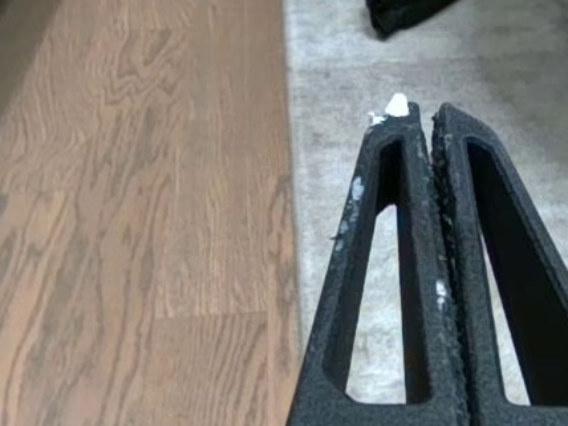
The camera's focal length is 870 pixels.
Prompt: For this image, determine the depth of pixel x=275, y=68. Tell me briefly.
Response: Roughly 1.32 m from the viewpoint.

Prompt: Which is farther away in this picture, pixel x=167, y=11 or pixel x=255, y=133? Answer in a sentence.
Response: Pixel x=167, y=11 is further.

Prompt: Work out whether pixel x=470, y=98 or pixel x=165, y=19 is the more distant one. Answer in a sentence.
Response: Pixel x=165, y=19 is the more distant one.

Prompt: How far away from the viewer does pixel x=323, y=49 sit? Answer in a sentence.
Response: I'd say 1.35 m.

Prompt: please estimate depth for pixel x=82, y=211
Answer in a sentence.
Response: It's about 1.12 m away.

